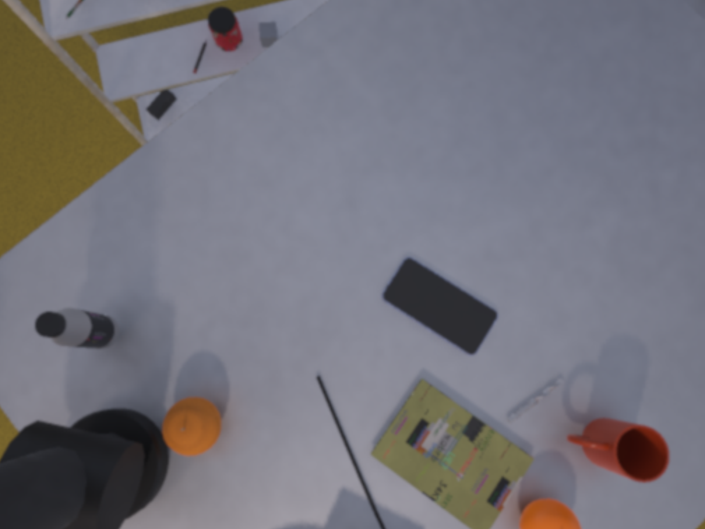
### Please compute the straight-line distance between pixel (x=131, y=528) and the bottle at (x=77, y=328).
11.0 inches

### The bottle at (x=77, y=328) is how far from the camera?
26.0 inches

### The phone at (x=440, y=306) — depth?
30.0 inches

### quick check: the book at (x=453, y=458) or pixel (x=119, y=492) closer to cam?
Pixel (x=119, y=492)

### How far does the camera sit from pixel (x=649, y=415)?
29.2 inches

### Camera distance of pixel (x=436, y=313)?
30.0 inches

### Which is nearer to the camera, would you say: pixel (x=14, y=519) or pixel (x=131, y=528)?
Pixel (x=14, y=519)

